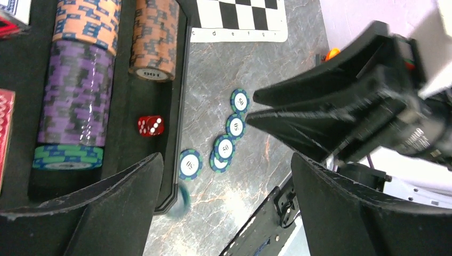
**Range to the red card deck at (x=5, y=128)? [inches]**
approx. 5.1 in

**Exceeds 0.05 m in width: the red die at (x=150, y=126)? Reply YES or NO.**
NO

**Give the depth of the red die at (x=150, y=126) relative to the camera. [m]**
approx. 0.205 m

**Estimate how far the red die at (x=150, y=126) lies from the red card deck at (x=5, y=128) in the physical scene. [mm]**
approx. 94 mm

